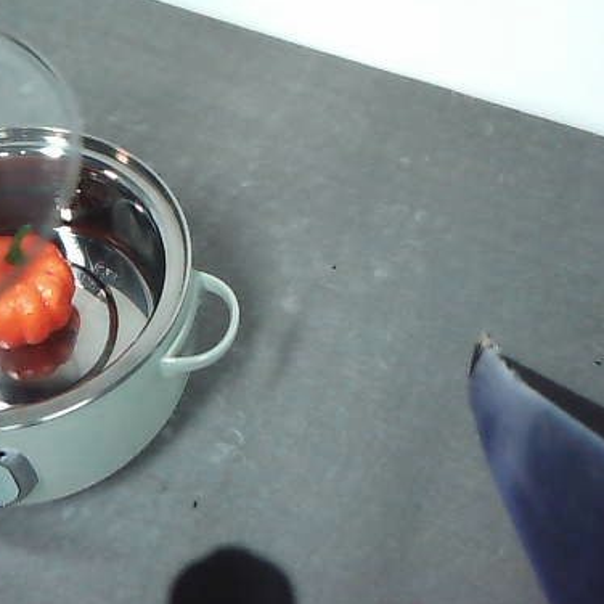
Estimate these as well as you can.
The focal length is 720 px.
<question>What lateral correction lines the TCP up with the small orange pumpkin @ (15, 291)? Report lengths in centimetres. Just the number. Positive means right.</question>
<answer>-13.3</answer>
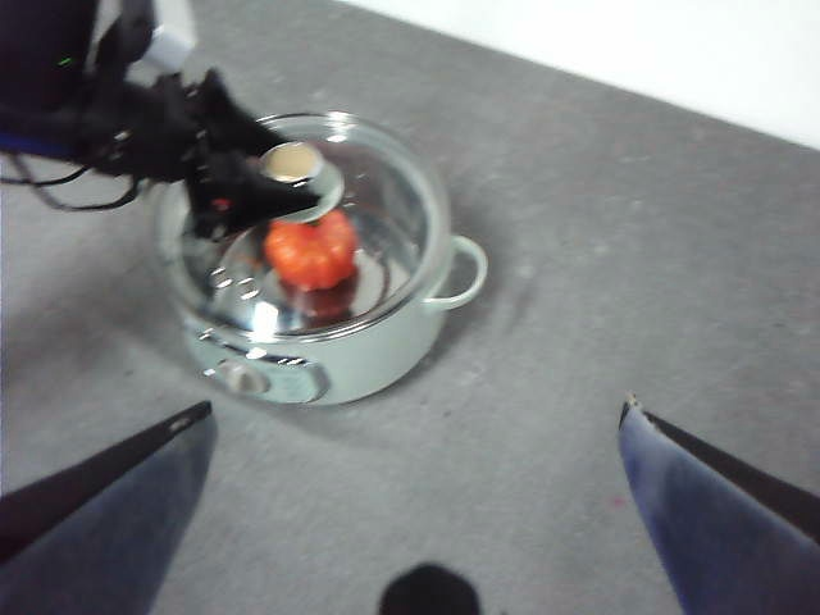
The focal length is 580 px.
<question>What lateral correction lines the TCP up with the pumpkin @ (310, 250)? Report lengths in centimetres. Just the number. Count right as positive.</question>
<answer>-9.3</answer>
